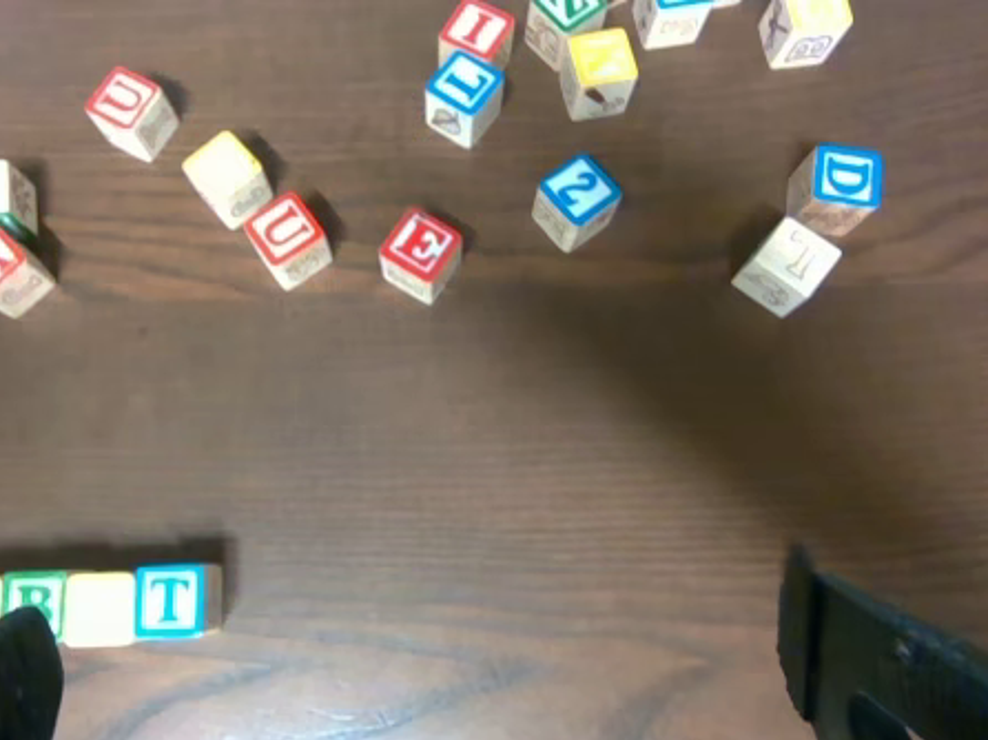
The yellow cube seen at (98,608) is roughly 3.0 cm across.
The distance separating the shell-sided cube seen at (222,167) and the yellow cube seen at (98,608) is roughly 21.4 cm.
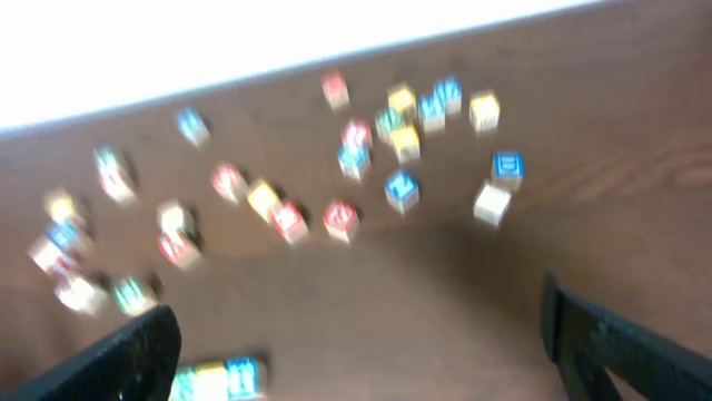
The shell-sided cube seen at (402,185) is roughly 4.3 cm across.
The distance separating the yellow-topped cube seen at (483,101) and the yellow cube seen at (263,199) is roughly 31.8 cm.
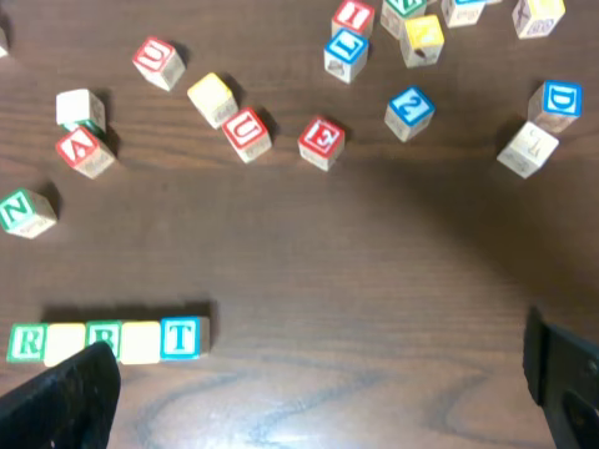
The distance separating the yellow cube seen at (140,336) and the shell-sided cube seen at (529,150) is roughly 34.4 cm.
